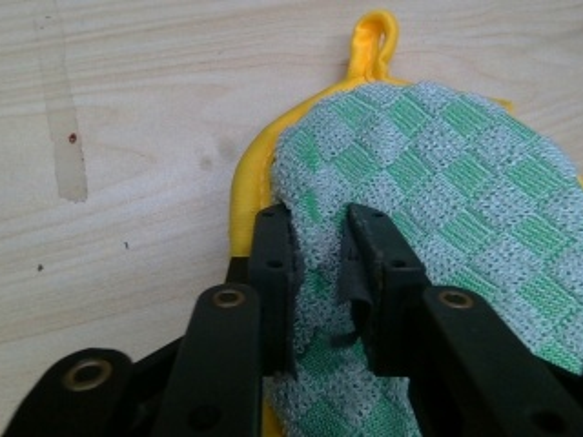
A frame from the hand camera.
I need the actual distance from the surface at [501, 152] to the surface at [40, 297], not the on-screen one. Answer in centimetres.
roughly 14.1 centimetres

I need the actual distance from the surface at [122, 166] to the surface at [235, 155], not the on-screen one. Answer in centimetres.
roughly 3.8 centimetres

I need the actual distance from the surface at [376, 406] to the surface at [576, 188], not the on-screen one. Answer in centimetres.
roughly 7.4 centimetres

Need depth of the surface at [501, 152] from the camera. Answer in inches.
4.2 inches, roughly.

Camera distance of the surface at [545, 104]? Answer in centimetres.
About 15.3 centimetres.

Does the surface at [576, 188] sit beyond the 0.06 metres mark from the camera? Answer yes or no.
yes

